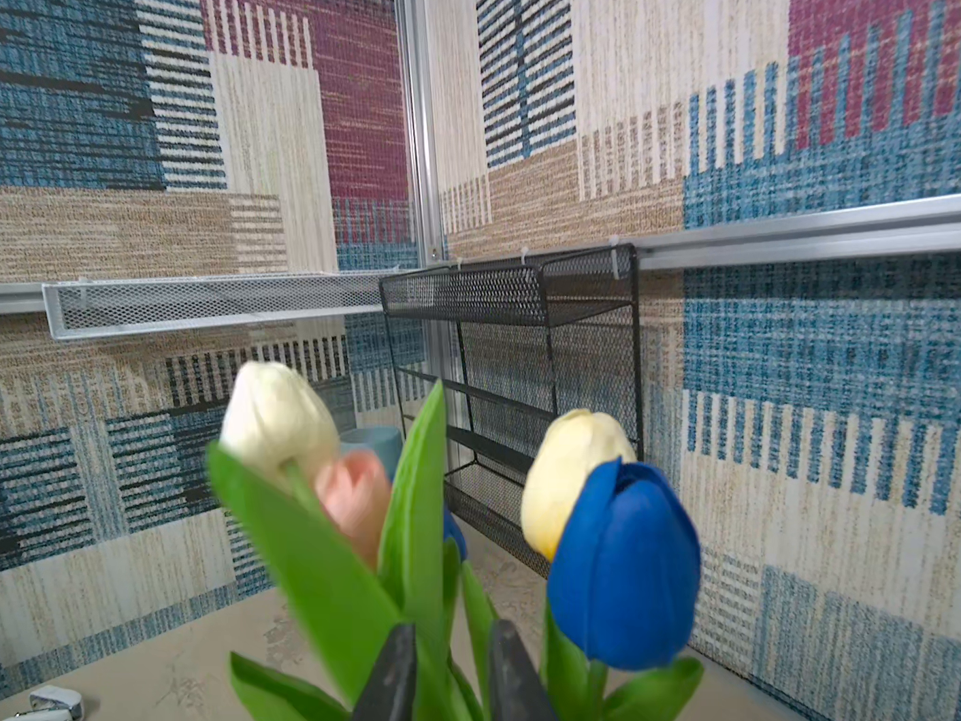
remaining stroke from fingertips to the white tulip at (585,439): 5.1 centimeters
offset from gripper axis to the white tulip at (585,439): 3.9 centimeters right / 1.6 centimeters up
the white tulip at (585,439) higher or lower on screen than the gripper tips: higher
